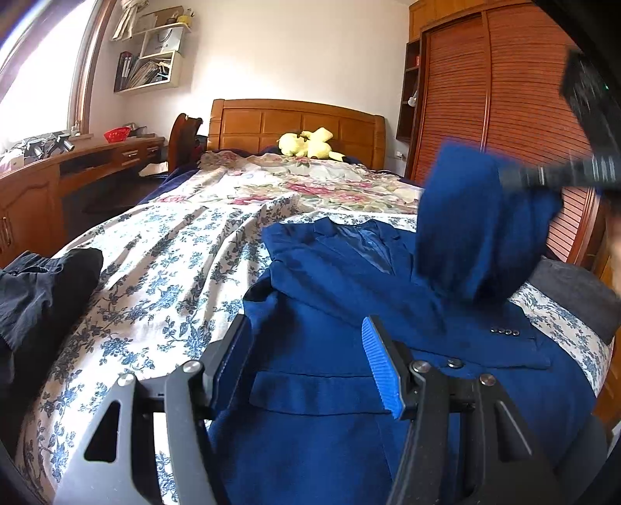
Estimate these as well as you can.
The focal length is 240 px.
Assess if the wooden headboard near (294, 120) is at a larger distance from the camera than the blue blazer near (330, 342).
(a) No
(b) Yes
(b)
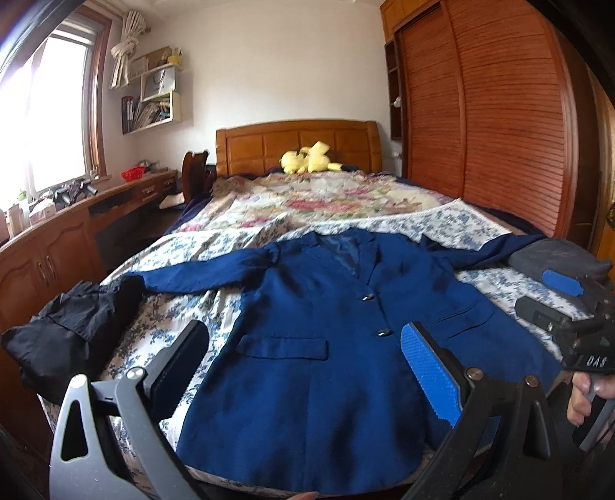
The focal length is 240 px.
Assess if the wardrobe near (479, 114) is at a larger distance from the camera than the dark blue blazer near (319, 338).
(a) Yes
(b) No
(a)
